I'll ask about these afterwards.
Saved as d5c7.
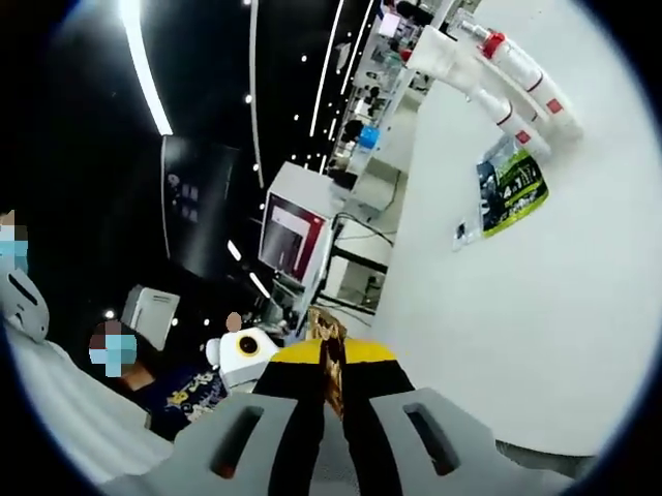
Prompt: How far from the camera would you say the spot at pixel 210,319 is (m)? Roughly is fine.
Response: Looking through the camera, the spot at pixel 210,319 is about 3.9 m away.

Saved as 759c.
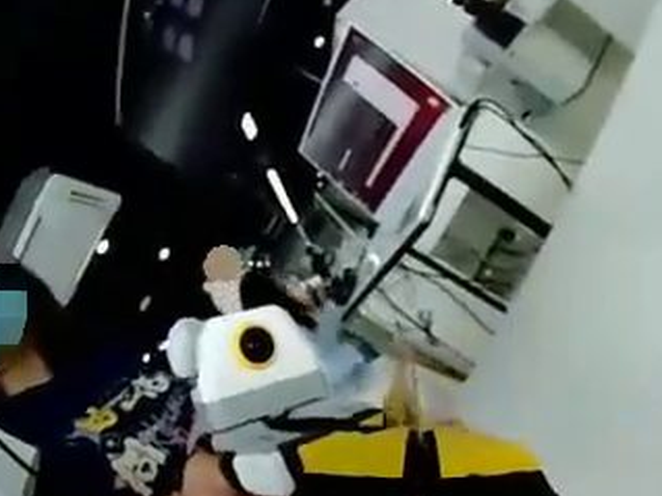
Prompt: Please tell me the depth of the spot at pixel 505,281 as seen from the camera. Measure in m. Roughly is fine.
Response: The distance from the camera to the spot at pixel 505,281 comes out to 2.3 m.

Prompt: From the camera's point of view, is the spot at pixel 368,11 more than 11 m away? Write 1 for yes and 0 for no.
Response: 0

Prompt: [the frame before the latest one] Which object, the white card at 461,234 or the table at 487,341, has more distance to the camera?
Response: Checking the white card at 461,234 against the table at 487,341, the farther from the camera turns out to be the white card.

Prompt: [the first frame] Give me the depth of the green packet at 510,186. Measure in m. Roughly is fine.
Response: Measured from the camera, the green packet at 510,186 is 0.2 m away.

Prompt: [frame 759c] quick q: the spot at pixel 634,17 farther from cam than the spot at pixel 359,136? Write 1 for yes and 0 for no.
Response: 1

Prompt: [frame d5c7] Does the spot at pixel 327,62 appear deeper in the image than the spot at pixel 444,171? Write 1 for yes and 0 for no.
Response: 1

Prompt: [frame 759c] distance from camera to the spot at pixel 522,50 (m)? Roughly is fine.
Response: The estimated depth of the spot at pixel 522,50 from the camera is 3.2 m.

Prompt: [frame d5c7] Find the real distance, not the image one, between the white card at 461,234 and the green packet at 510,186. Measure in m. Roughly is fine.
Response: Measured in 3D, the distance from the white card at 461,234 to the green packet at 510,186 is 0.1 m.

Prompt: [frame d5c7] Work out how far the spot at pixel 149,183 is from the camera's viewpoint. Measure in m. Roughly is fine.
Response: The depth at the spot at pixel 149,183 is 1.7 m.

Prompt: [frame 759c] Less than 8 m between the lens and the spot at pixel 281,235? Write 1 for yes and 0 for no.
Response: 1

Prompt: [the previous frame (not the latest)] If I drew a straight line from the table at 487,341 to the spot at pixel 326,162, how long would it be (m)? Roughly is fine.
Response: The actual distance between the table at 487,341 and the spot at pixel 326,162 is close to 5.6 m.

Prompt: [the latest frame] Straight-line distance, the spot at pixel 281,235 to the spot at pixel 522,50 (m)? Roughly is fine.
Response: The real-world distance between the spot at pixel 281,235 and the spot at pixel 522,50 is approximately 3.1 m.

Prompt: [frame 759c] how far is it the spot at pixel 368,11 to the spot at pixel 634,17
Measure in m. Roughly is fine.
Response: Taking depth into account, the spot at pixel 368,11 and the spot at pixel 634,17 are 2.9 m apart.

